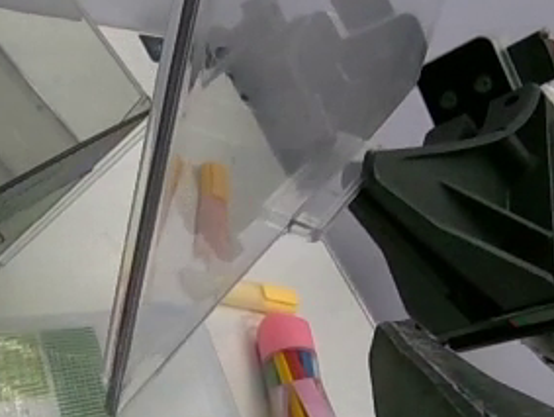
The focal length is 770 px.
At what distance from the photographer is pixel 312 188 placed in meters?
0.221

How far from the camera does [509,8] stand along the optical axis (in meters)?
0.746

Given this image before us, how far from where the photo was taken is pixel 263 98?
17.6 centimetres

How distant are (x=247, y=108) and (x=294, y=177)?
4.1 cm

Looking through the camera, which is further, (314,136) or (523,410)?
(314,136)

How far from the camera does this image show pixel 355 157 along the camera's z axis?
0.240 metres

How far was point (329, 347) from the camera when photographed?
677 mm

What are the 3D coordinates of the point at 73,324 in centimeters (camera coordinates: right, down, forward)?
(-12.8, 7.2, 46.9)

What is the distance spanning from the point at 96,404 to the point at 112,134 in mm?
200

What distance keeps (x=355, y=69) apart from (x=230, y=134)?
0.210ft

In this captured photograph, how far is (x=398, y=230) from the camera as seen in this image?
0.252 metres

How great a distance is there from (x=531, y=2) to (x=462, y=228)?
1.774ft

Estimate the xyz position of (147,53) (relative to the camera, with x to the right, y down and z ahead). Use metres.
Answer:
(-0.123, -0.145, 0.725)

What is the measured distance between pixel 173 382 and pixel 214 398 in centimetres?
3.6

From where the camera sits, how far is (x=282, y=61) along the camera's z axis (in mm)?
178

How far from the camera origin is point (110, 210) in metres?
0.561

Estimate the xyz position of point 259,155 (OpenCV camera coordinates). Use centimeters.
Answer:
(-0.5, -1.3, 18.6)

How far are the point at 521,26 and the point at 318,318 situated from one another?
1.083ft

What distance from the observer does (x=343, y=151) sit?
0.755ft
